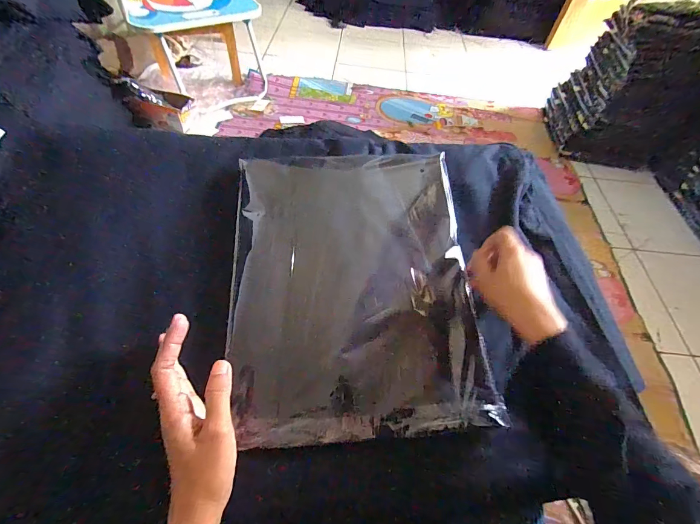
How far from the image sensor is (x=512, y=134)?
1.190 metres

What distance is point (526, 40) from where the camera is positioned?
5.248ft

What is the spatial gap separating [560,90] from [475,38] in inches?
27.13

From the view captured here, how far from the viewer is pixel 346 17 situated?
1.684 m

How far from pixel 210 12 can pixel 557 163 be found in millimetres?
1184

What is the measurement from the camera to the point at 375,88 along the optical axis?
4.337 ft

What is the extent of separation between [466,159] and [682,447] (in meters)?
0.680

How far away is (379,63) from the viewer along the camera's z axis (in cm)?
145.8

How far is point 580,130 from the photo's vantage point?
1079 millimetres

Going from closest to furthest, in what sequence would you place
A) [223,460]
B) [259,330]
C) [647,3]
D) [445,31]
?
[223,460]
[259,330]
[647,3]
[445,31]

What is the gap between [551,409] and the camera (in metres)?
0.362

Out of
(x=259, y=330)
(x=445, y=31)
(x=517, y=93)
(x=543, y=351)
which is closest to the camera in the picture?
(x=259, y=330)

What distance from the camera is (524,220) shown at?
44.9cm

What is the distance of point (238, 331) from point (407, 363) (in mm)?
174

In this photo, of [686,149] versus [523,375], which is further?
[686,149]

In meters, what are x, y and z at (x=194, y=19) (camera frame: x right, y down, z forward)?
(-0.454, -0.709, 0.993)

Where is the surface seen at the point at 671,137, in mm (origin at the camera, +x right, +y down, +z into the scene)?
(912, -354, 965)

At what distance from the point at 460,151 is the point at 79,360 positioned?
1.847 feet

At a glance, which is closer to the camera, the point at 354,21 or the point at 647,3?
the point at 647,3

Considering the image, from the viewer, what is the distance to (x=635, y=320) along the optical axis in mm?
786

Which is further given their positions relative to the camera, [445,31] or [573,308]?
[445,31]

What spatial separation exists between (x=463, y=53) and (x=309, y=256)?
1.652 m

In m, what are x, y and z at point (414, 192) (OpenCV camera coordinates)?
(0.081, -0.086, 0.422)
